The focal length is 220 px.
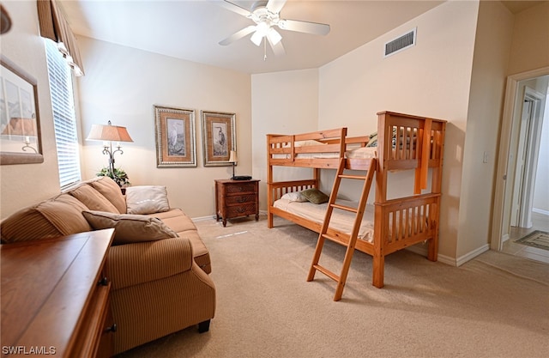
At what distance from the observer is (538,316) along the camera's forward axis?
1.66 m

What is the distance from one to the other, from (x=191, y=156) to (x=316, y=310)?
3104mm

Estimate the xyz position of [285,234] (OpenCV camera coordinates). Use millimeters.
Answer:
(162, 841, 3387)

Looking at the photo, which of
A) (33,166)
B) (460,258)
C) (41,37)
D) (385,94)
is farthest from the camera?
(385,94)

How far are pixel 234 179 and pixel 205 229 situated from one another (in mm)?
957

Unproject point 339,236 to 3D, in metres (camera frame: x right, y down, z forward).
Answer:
(0.64, 0.57, 2.22)

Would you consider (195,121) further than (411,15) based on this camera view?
Yes

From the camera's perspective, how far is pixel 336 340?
57.5 inches

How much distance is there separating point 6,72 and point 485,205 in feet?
14.0

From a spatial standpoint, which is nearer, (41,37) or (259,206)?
(41,37)

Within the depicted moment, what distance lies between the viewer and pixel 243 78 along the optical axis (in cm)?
427

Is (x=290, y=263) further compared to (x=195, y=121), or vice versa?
(x=195, y=121)

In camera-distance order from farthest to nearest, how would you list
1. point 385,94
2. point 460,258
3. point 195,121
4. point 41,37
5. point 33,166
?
point 195,121
point 385,94
point 460,258
point 41,37
point 33,166

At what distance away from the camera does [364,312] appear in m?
1.71

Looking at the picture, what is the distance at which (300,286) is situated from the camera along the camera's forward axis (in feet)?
6.74

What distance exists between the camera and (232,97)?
4.20 m

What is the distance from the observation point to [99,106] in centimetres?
315

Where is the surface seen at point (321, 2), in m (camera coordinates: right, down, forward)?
(0.48, -1.83, 2.33)

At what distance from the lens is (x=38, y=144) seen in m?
1.50

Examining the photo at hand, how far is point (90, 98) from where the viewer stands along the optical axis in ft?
10.1

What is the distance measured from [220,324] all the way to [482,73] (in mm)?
3409

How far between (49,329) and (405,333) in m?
1.85

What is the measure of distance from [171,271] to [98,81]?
3.20m
